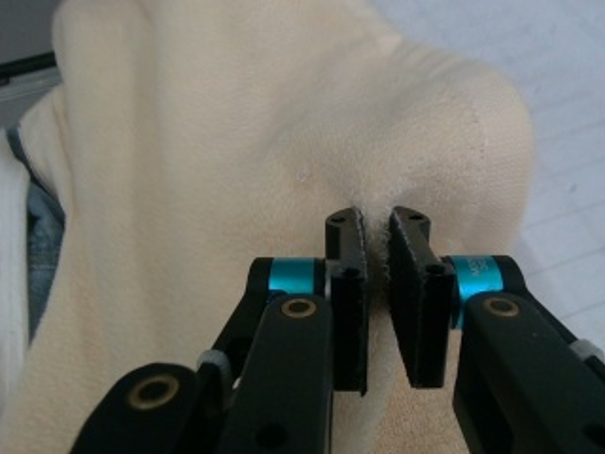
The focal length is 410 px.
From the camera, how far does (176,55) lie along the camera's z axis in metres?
0.238

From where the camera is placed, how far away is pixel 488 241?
16.4 cm

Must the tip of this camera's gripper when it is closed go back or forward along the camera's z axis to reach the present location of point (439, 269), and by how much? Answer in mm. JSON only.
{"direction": "back", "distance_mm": 33}

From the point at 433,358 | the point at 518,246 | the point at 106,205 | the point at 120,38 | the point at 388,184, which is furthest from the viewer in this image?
the point at 120,38

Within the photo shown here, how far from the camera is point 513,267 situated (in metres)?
0.081

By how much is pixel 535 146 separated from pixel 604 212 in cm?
4.3

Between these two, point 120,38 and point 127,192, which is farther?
point 120,38

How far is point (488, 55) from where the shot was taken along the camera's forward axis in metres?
0.226

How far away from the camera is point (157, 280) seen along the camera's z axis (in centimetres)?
18.8

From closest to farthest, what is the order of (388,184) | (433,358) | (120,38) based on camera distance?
(433,358) < (388,184) < (120,38)

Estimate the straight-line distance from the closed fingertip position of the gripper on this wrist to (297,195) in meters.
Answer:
0.063

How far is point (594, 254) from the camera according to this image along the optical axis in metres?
0.162

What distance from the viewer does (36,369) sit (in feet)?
0.637

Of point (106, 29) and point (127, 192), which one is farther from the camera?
point (106, 29)

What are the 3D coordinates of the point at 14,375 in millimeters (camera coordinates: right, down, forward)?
(-154, 80, 229)

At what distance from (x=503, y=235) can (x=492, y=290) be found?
10.8 cm

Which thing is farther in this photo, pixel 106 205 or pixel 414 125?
pixel 106 205

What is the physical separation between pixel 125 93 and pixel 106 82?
16mm

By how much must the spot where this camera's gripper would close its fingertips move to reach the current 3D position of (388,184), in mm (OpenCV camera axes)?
(13, -23, 25)

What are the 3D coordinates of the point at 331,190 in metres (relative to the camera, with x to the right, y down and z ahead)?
(0.012, -0.014, 0.160)

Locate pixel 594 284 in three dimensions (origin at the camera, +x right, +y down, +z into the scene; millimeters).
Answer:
(117, 23, 155)

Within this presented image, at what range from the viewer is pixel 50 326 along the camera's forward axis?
20.3 cm

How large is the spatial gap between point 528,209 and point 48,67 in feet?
5.090

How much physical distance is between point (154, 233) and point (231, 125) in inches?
2.58

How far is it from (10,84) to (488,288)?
1625 millimetres

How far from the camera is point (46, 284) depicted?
0.258 metres

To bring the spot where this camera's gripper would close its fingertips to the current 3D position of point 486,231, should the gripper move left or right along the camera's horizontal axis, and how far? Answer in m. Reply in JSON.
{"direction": "right", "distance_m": 0.059}
